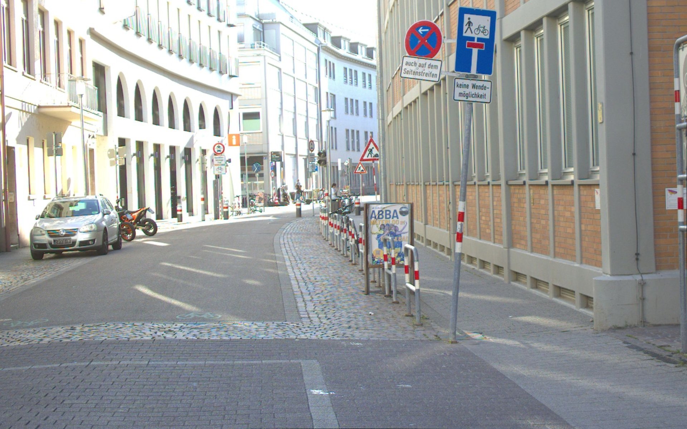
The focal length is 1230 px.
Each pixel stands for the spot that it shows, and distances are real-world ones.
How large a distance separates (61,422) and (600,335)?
6000 millimetres

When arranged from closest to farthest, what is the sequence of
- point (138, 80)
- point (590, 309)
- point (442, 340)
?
point (442, 340)
point (590, 309)
point (138, 80)

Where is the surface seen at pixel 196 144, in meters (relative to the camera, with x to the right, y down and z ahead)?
(-8.27, -3.74, 70.04)

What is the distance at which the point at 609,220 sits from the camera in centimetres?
1261

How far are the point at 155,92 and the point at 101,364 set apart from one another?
50.6 m

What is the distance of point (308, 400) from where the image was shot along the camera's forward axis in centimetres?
867

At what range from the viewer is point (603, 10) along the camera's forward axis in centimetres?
1309

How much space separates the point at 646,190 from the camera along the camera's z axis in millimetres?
12078

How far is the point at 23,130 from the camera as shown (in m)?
33.2

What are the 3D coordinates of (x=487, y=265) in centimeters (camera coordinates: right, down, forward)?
(235, 88, 1976)

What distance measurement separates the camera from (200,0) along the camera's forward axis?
72.7m

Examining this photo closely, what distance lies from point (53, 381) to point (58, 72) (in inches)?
1216

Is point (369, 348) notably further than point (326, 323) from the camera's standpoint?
No

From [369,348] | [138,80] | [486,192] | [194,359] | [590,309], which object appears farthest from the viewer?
[138,80]

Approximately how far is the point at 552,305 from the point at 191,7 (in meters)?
58.1

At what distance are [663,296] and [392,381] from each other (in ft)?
12.0

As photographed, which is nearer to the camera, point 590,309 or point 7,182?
point 590,309

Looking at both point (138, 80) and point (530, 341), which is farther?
point (138, 80)

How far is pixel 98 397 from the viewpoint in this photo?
29.1 feet

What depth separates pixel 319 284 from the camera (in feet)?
61.0

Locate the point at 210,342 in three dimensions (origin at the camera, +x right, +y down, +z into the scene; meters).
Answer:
(-1.26, 1.27, 11.83)

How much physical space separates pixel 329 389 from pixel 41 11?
29630mm

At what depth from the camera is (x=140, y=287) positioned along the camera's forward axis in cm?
1840
